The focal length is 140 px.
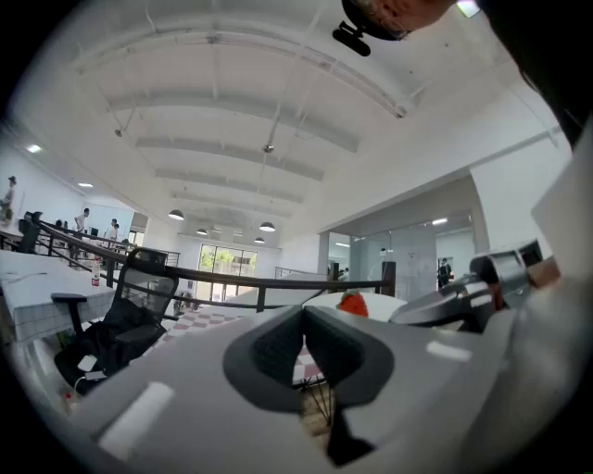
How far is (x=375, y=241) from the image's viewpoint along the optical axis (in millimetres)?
4181

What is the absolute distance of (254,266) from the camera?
241.41 inches

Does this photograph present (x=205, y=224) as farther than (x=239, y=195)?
Yes

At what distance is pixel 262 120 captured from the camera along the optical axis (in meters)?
2.191

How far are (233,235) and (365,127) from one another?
6075 millimetres

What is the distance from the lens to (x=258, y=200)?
16.524ft

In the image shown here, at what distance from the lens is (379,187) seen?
1925 mm

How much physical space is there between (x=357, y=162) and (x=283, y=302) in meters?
3.036

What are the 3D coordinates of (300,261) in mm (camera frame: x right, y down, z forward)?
(55, 878, 4990)

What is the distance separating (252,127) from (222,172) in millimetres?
1987

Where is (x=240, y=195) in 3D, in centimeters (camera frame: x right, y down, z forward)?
(-213.8, -151.5, 477.8)

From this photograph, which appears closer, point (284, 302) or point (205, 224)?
point (284, 302)

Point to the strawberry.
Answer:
(352, 303)

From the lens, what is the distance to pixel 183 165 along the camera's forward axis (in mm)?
3204

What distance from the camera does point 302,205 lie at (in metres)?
5.010

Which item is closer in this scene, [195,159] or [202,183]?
[195,159]

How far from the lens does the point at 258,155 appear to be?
314.6 cm

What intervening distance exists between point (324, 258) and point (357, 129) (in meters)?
3.361
